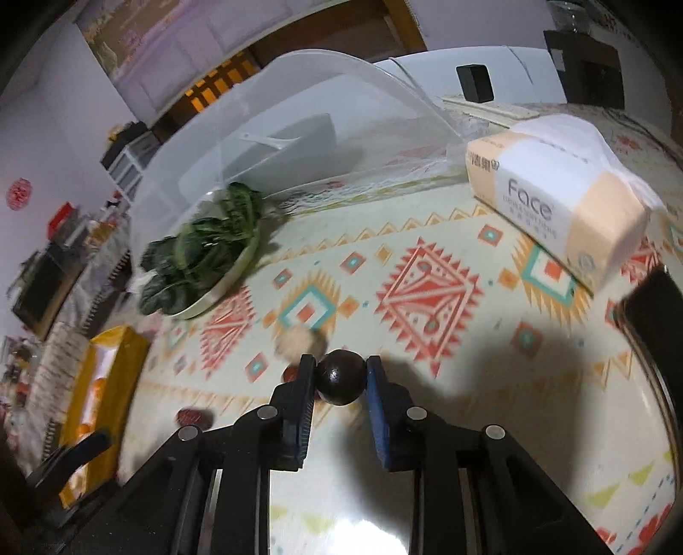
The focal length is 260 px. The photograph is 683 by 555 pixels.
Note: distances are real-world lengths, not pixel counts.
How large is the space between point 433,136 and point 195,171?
40.3 cm

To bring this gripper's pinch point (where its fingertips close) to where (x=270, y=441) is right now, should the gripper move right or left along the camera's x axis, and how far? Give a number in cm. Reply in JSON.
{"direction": "left", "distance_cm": 2.3}

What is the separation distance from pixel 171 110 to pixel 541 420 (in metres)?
1.91

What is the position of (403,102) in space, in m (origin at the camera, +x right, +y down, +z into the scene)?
(0.064, -0.188, 0.200)

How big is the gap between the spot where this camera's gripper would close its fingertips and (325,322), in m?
0.06

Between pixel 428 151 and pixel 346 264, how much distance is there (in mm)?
136

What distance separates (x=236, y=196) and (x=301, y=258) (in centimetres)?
10.8

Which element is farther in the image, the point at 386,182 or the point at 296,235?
the point at 296,235

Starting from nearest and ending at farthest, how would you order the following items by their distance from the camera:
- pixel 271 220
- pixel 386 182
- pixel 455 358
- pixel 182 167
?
pixel 455 358 < pixel 386 182 < pixel 271 220 < pixel 182 167

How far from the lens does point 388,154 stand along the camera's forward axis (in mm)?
233

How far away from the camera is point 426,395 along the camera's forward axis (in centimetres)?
12.7

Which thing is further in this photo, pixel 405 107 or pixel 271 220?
pixel 271 220

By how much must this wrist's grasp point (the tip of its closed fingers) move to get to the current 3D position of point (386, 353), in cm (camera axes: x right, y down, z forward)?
(2.8, -0.1, 2.4)

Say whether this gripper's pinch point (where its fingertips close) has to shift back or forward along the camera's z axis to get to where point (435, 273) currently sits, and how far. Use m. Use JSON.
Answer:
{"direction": "forward", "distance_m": 0.044}

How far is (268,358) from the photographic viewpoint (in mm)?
189

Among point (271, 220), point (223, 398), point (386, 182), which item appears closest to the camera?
point (223, 398)

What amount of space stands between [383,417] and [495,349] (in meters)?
0.09

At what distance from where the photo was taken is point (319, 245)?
0.819 ft

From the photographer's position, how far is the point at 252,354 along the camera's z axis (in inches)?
7.85

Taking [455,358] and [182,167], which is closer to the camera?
[455,358]

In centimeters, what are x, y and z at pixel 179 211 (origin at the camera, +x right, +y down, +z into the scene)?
(-31.6, -16.8, 43.8)

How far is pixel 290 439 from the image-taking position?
7.3 cm

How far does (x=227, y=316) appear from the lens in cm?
24.5

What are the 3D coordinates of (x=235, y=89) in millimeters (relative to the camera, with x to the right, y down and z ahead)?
(-157, -316, 289)

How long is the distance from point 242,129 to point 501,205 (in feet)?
1.05

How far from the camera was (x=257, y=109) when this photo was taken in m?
0.28

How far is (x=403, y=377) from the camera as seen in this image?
13.9cm
